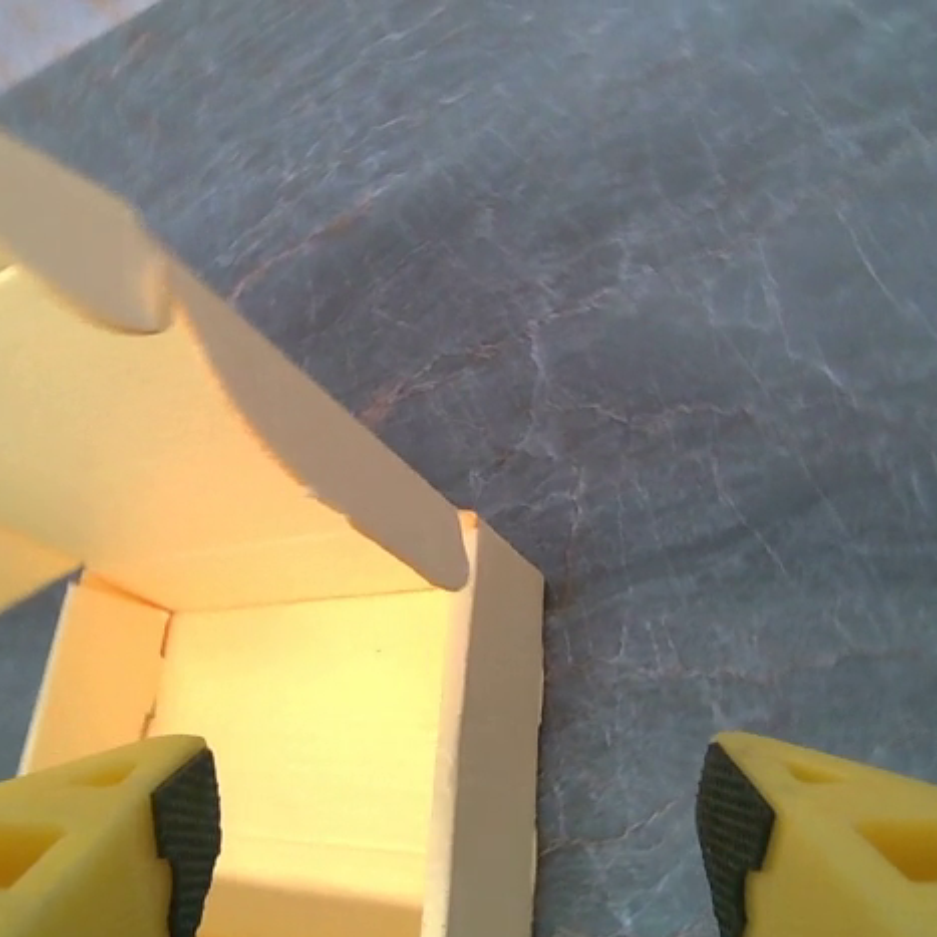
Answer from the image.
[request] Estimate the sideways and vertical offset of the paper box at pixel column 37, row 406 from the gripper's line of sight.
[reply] 86 mm to the left, 15 mm up
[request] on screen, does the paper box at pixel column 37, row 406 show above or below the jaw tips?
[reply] above
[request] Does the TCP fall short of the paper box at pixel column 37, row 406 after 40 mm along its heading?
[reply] yes
